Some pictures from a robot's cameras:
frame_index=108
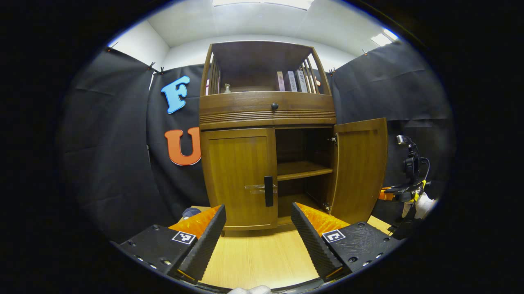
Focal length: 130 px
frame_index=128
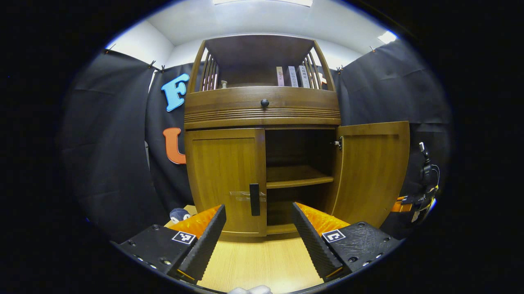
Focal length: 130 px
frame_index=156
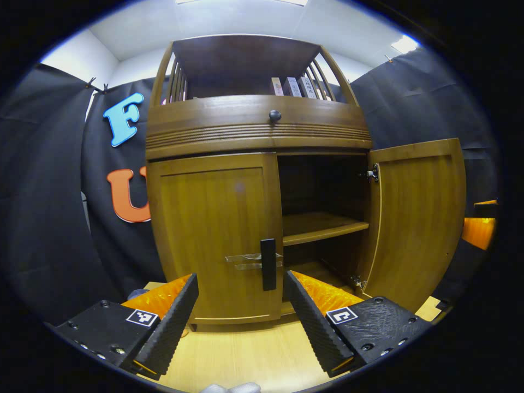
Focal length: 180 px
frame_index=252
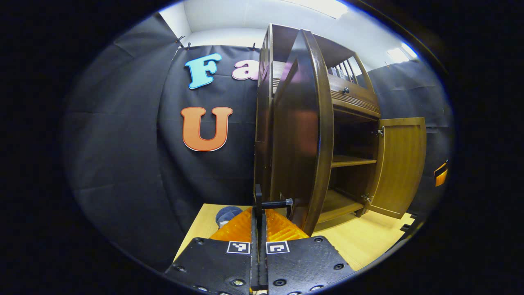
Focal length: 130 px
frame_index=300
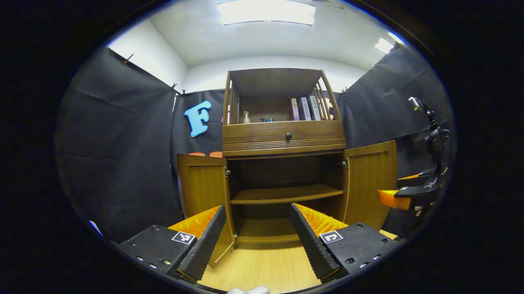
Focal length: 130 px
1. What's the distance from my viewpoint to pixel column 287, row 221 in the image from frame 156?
I'd estimate 54.7 centimetres.
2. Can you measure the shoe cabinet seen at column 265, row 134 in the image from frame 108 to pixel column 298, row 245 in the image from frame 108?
Estimated: 57.0 centimetres.
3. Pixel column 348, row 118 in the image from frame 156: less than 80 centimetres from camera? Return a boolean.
True
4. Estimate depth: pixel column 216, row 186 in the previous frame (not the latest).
It's 74.3 centimetres away.
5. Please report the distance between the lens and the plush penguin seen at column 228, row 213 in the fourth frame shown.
I'd estimate 31.4 centimetres.
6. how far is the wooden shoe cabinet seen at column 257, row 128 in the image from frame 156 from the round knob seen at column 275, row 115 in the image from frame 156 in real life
Close to 4.8 centimetres.
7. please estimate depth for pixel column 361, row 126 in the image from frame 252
Estimated at 52.7 centimetres.
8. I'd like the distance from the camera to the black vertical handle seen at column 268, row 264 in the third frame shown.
The camera is 33.3 centimetres from the black vertical handle seen at column 268, row 264 in the third frame shown.
